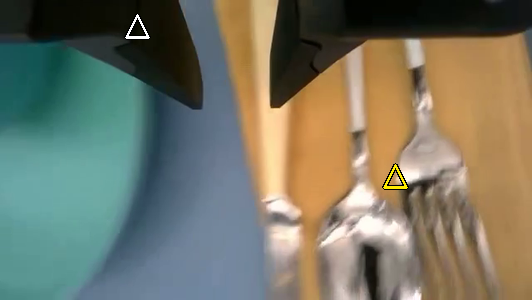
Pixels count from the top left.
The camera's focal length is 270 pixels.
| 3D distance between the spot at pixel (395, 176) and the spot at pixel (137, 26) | 13 centimeters. |
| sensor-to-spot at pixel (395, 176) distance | 13 centimeters. |
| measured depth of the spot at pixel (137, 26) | 6 centimeters. |
